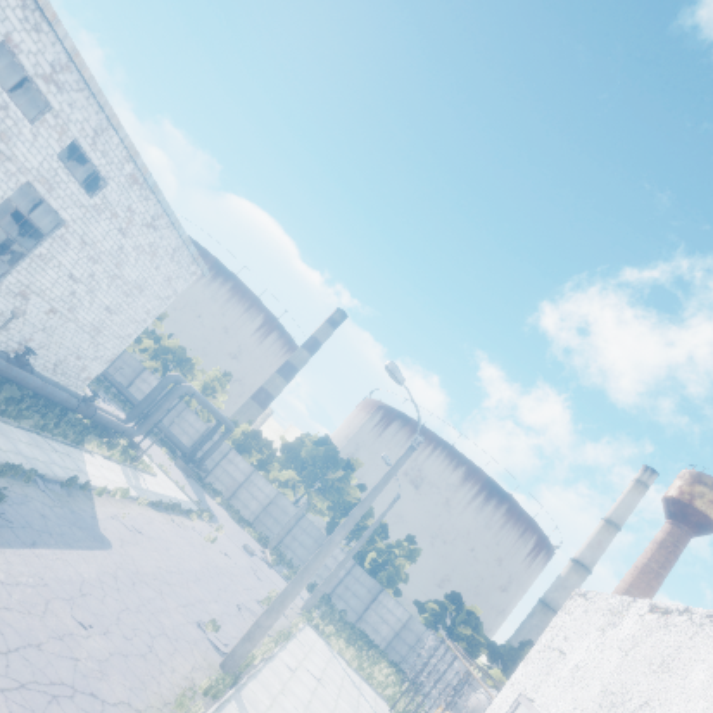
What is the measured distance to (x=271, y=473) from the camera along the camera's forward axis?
53.8 meters

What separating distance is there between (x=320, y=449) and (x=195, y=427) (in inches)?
451

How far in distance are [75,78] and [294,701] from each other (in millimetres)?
23434

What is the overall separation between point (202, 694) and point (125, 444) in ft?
68.1

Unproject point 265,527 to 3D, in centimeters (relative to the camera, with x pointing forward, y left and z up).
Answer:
(4586, 790, -1456)

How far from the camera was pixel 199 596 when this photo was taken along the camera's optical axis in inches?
761

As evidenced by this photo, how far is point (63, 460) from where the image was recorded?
2033 centimetres

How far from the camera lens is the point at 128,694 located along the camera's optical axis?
1057 cm

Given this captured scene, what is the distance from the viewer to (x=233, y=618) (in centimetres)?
2028

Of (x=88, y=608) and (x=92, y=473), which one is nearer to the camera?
(x=88, y=608)

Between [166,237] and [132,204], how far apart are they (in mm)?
3623

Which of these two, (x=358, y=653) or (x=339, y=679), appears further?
(x=358, y=653)

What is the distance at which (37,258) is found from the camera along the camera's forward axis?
23.8m

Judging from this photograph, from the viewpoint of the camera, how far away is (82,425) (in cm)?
2694

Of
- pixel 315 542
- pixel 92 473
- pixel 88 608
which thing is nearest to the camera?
pixel 88 608

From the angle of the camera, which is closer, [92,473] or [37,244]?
[92,473]

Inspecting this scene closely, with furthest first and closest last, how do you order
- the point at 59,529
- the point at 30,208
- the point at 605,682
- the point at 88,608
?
the point at 30,208
the point at 59,529
the point at 88,608
the point at 605,682

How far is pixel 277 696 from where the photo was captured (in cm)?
1692

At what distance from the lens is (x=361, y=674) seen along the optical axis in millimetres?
29331

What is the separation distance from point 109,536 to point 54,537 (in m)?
3.53

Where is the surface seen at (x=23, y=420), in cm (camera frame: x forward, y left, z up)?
(2076, 1307, -254)

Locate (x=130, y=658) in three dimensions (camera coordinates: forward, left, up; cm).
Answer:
(1181, 507, -675)

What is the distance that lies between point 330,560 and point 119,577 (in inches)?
1251
